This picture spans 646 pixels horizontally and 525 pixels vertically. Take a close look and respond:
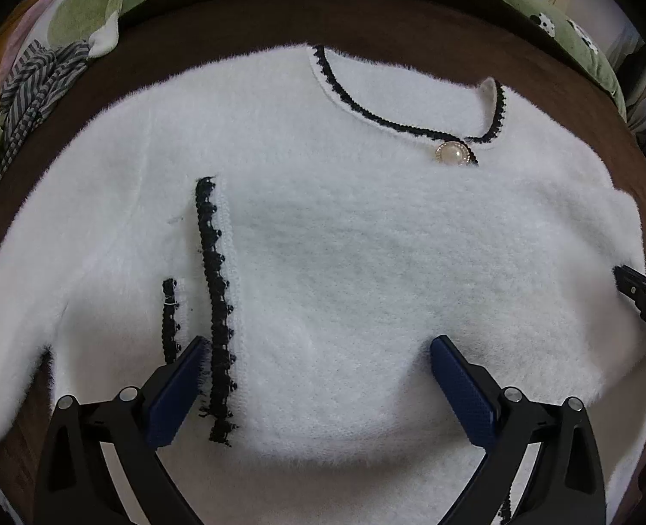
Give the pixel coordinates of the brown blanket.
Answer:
(402, 28)

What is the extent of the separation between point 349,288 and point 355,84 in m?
0.13

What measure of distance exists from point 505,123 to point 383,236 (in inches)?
5.50

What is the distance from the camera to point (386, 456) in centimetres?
8.6

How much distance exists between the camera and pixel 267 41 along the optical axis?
0.18 m

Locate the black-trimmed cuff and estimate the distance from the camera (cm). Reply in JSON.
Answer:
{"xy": [214, 307], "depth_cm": 10.2}

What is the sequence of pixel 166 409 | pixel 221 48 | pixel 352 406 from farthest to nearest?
pixel 221 48, pixel 352 406, pixel 166 409

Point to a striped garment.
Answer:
(37,88)

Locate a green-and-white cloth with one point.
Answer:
[84,19]

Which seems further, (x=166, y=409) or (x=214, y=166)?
(x=214, y=166)

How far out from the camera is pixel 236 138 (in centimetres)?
12.6

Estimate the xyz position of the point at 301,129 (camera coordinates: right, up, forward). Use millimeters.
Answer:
(-11, 71, 127)

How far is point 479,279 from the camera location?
0.11 meters

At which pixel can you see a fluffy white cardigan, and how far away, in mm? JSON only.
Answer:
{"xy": [359, 248], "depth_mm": 108}

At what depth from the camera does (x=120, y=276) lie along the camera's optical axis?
108mm

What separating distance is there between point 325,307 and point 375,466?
7.4 cm

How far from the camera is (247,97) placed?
134 millimetres

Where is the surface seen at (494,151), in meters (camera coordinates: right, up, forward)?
(0.106, 0.068, 0.127)

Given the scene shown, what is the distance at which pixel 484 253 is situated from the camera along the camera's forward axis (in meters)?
0.11

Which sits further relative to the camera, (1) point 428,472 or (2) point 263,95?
(2) point 263,95

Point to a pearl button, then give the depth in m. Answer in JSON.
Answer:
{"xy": [449, 154], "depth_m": 0.124}

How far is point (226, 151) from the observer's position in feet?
0.40

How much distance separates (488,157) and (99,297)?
0.23 m
